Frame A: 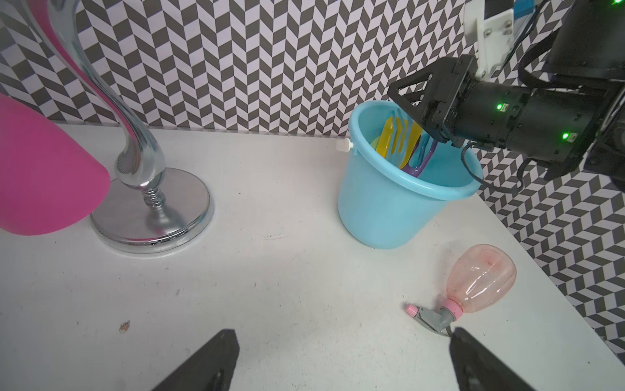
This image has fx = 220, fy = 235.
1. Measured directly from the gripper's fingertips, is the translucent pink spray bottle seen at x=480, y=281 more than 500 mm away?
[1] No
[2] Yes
[1] No
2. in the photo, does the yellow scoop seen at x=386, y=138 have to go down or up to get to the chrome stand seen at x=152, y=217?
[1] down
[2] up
[1] down
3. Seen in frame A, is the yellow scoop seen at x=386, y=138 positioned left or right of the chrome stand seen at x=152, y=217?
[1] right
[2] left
[1] right
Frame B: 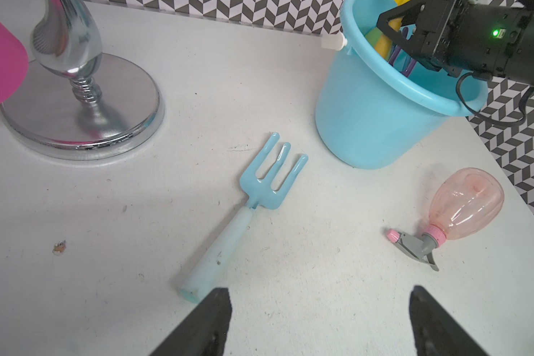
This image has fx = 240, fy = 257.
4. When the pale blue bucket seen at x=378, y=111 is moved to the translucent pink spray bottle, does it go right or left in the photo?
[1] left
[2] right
[2] right
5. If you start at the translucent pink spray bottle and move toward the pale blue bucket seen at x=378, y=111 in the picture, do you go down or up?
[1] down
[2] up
[2] up
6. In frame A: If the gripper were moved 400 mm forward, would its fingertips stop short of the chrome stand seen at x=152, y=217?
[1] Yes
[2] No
[2] No
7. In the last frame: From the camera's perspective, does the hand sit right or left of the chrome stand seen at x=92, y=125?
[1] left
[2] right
[2] right
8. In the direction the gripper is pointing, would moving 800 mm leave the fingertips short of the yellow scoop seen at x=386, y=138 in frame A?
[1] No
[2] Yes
[1] No
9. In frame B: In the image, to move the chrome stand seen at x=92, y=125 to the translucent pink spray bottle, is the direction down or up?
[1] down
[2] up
[1] down
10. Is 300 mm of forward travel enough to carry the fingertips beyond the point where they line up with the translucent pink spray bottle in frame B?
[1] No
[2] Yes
[2] Yes
